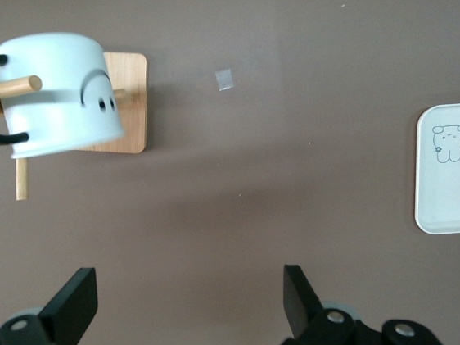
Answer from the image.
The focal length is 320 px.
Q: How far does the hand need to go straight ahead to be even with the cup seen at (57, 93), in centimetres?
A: around 7.5 cm
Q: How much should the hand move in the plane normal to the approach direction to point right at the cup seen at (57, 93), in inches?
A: 4.0 in left / 3.9 in up
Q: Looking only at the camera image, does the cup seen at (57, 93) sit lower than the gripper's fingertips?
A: no
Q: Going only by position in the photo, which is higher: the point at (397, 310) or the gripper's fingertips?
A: the gripper's fingertips
